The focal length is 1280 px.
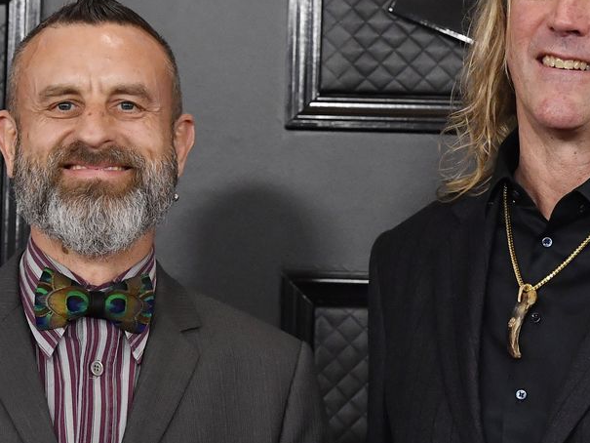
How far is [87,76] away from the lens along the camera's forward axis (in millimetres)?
1717

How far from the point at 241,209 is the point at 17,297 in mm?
664

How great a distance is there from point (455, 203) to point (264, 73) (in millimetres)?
563

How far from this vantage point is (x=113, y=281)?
5.70 ft

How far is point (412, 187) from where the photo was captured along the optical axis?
2.29 metres

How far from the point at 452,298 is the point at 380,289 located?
182 millimetres

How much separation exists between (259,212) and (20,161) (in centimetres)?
65

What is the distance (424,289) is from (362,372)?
54 cm

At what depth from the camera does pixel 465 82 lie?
80.9 inches

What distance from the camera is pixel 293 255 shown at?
2.32 m

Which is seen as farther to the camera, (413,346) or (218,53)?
(218,53)

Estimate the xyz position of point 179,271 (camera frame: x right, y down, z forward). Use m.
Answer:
(-0.21, 0.09, 2.33)

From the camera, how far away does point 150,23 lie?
2319 mm

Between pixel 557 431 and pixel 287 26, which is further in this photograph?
pixel 287 26

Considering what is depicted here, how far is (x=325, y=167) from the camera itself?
7.56ft

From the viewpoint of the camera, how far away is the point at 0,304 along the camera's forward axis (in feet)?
5.62

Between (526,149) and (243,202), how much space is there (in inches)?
28.0

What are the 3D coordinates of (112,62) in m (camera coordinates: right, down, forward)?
(-0.24, -0.21, 1.72)

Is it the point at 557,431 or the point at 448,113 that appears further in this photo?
the point at 448,113

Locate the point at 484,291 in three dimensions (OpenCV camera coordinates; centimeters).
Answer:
(25, 9, 172)

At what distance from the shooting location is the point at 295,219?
2.31 m
